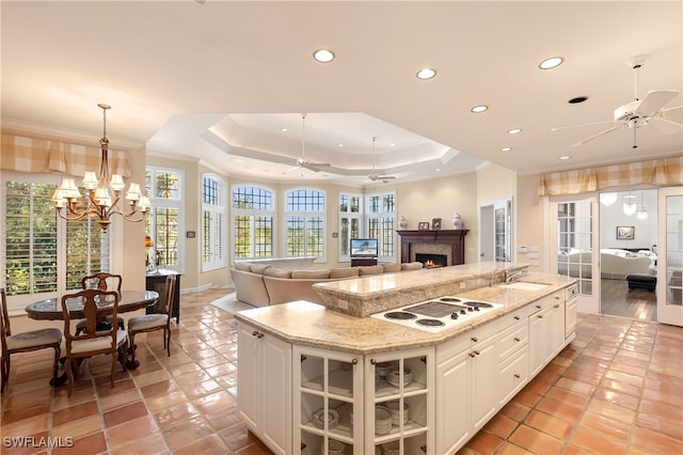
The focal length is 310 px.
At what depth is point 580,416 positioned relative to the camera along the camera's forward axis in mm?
2525

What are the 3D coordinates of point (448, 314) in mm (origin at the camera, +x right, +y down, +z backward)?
(802, 651, -2324)

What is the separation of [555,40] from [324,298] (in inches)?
95.2

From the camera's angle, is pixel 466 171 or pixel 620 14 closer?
pixel 620 14

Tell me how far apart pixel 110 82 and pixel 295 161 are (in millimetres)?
5021

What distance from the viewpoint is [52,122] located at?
3.66 metres

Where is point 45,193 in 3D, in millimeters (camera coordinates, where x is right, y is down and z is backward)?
(-3660, -415, -3840)

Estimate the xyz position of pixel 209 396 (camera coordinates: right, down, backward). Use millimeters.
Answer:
(-1194, 1532, -2814)

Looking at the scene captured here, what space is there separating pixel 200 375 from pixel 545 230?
6.31 m

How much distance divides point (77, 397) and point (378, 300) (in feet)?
9.30

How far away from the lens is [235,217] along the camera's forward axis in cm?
875

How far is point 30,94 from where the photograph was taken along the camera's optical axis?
2.95 m

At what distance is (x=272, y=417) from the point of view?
77.6 inches

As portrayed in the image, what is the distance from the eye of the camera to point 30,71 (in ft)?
8.27

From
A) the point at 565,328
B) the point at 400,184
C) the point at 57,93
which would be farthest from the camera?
the point at 400,184

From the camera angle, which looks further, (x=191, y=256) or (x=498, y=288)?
(x=191, y=256)

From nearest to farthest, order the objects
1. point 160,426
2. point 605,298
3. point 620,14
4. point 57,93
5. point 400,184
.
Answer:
point 620,14, point 160,426, point 57,93, point 605,298, point 400,184

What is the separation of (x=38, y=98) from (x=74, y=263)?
2.03m

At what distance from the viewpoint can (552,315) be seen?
131 inches

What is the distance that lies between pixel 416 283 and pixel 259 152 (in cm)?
546

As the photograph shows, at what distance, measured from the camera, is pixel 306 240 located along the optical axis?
10.0 meters

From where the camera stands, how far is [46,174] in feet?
12.6

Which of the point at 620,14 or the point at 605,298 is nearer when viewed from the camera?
the point at 620,14
